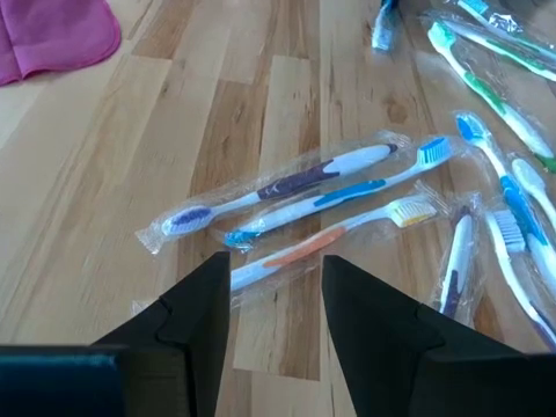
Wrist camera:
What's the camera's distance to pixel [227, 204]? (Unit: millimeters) 240
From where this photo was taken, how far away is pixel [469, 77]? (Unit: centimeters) 36.1
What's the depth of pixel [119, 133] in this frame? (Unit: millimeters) 265
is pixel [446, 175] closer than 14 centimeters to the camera no
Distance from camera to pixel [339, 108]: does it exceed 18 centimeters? yes
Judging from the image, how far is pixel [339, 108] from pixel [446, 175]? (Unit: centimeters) 9.8
